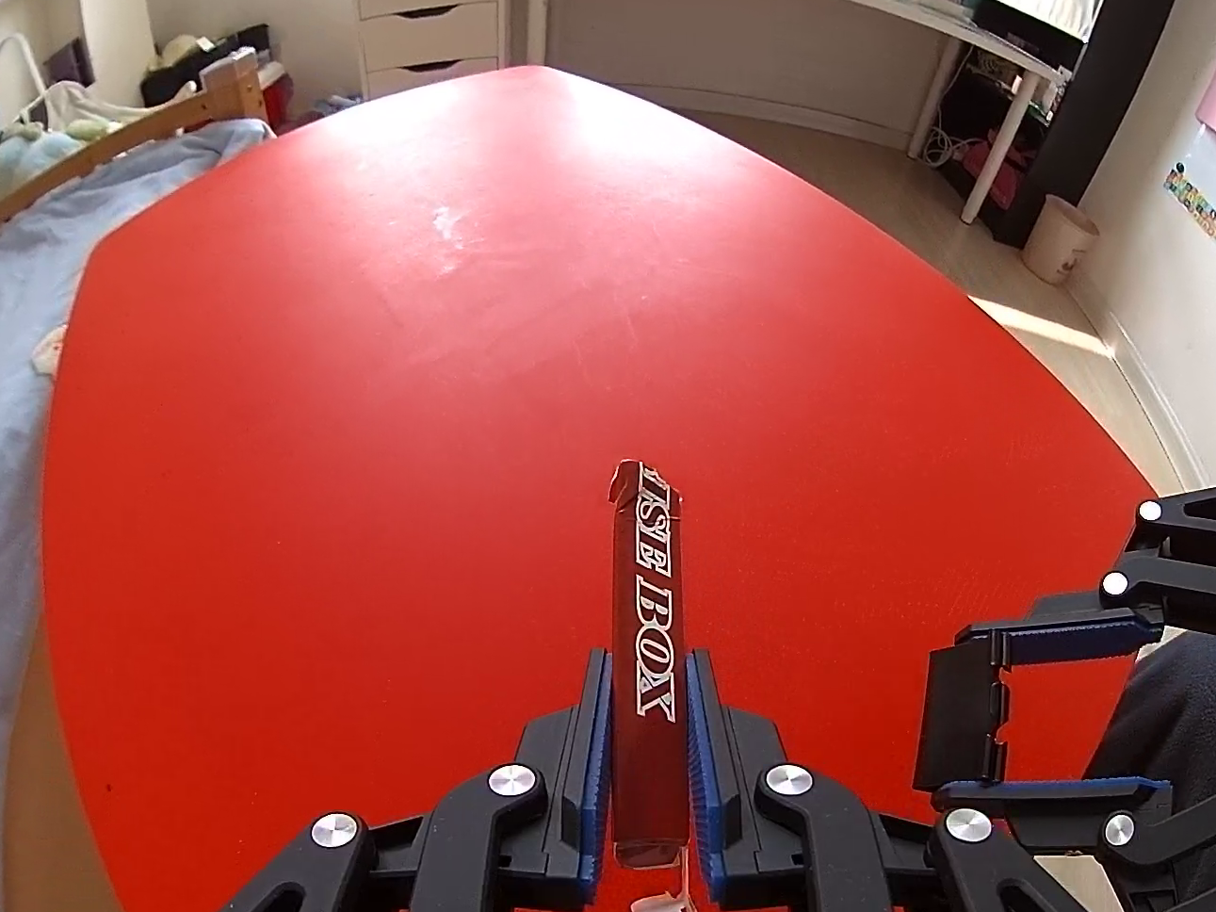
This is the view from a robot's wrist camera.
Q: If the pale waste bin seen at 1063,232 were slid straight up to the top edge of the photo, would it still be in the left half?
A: no
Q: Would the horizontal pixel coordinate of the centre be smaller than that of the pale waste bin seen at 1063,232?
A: yes
